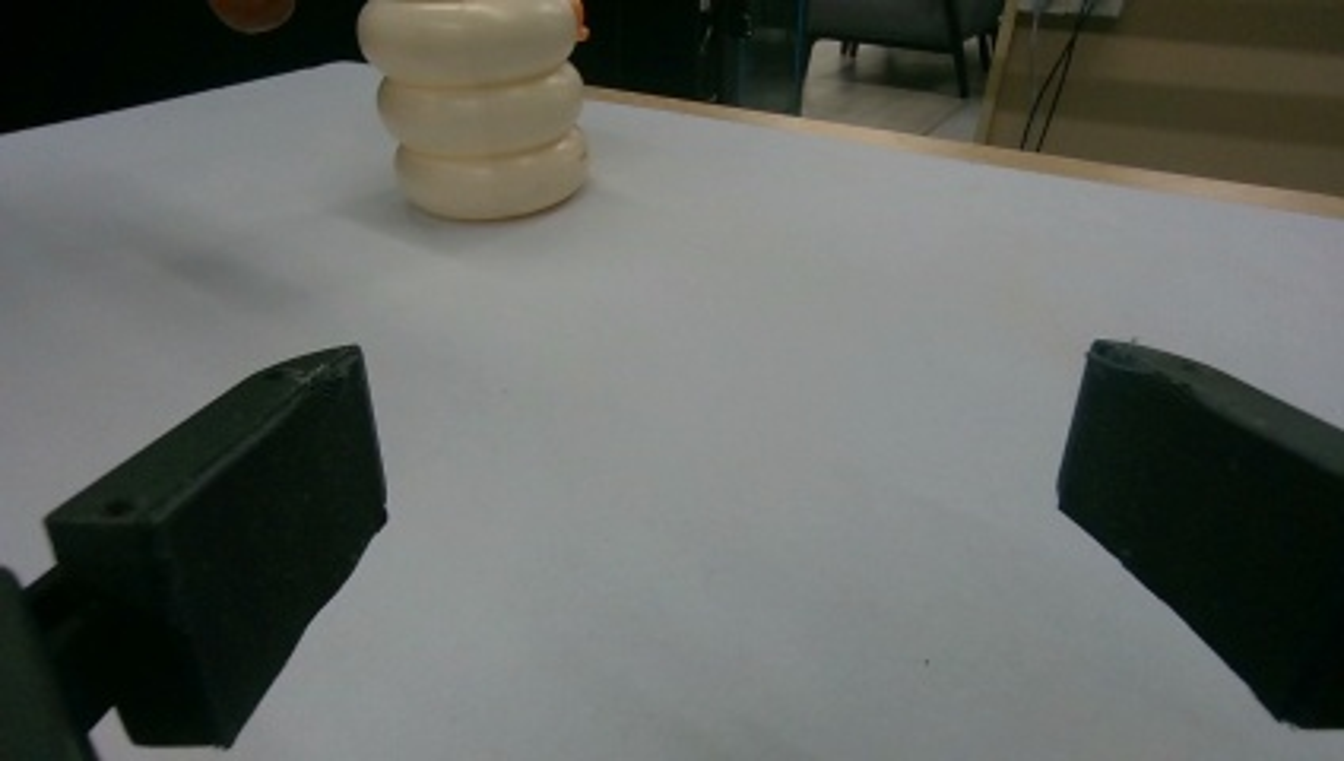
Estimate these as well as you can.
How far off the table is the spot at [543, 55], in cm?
About 7.6 cm.
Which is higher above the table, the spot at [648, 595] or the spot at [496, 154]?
The spot at [496, 154].
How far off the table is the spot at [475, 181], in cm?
About 2.4 cm.
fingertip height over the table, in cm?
About 7.0 cm.
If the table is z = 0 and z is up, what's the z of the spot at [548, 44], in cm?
About 8.0 cm.
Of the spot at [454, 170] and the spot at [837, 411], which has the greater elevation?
The spot at [454, 170].
